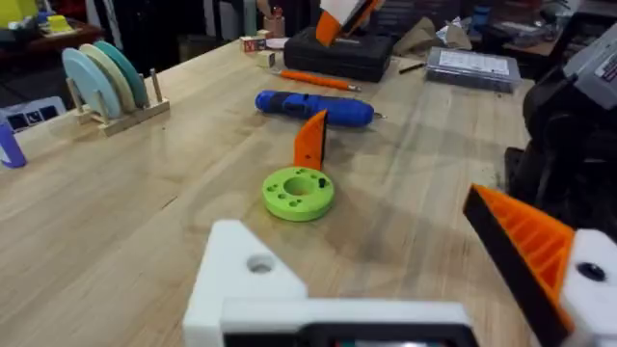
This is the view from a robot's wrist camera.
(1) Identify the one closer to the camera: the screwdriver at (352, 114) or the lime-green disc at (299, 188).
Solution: The lime-green disc is nearer.
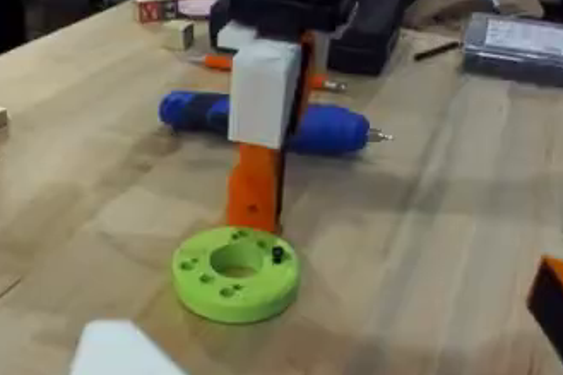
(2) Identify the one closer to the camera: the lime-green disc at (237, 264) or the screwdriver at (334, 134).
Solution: The lime-green disc is nearer.
